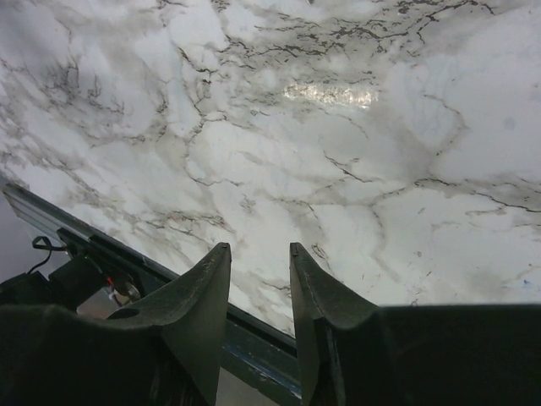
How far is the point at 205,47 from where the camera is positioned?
7.54 inches

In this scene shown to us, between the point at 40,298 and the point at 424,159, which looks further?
the point at 40,298

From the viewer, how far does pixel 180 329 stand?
6.9 centimetres

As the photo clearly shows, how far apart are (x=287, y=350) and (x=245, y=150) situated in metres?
0.221

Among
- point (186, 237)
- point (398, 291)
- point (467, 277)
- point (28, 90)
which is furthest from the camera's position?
point (28, 90)

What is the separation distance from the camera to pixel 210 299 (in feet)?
0.331

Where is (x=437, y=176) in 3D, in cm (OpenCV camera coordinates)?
(7.8, -1.3, 15.7)

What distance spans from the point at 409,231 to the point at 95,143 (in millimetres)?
298

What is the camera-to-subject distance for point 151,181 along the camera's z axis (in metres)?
0.305

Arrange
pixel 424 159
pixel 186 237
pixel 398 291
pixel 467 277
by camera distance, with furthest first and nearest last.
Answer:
1. pixel 186 237
2. pixel 398 291
3. pixel 467 277
4. pixel 424 159

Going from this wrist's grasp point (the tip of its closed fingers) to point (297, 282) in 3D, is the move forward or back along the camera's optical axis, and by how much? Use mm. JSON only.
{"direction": "back", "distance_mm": 46}

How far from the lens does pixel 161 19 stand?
0.651ft

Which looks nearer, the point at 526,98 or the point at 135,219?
the point at 526,98

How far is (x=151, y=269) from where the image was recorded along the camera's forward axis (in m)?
0.424

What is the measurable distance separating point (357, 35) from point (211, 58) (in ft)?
0.293

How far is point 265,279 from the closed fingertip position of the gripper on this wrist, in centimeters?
14.4

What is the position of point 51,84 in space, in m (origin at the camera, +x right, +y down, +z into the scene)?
(-0.210, -0.115, 0.312)

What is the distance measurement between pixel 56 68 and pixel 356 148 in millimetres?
282

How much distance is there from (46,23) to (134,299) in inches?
14.76

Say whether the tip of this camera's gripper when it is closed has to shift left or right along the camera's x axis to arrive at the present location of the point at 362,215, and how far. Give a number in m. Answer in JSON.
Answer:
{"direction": "right", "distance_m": 0.058}

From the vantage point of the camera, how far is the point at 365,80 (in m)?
0.152

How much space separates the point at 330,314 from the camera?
6.8cm

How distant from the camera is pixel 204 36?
0.618 feet

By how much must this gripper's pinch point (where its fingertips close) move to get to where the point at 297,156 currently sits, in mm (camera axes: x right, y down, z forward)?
(21, -48, 47)

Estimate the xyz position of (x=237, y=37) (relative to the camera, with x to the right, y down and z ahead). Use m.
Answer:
(-0.019, -0.089, 0.177)

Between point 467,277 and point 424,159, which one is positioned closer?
point 424,159

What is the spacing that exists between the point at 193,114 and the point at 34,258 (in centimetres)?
70.0
